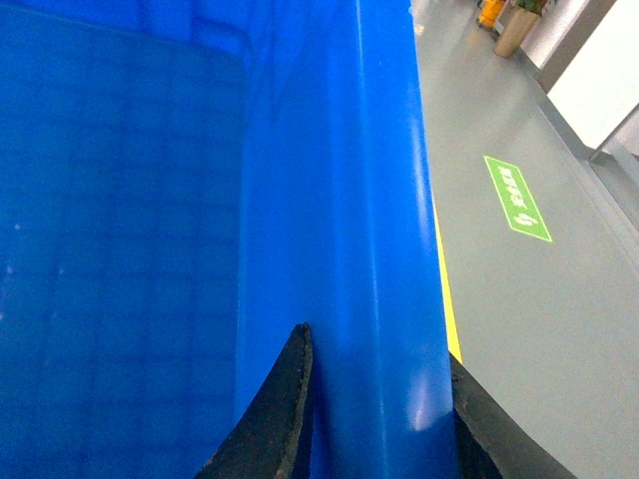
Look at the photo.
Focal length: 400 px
[INFO] camera depth of pixel (2, 357): 7.3 inches
[INFO] d(pixel (111, 248), pixel (355, 453)): 7.2 inches
[INFO] pixel (224, 190) camera depth: 9.0 inches
[INFO] pixel (435, 328) distance from viewpoint: 2.9 inches
